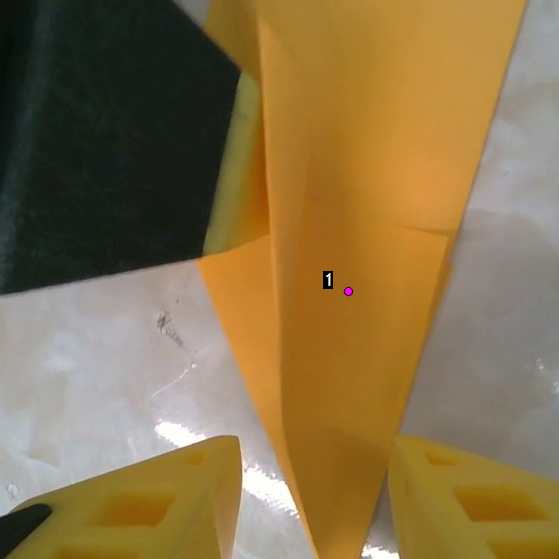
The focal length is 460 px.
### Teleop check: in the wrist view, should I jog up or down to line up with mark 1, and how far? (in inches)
up: 0.7

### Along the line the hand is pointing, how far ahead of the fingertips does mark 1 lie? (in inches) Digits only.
1.6

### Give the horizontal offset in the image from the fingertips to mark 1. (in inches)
right: 0.3

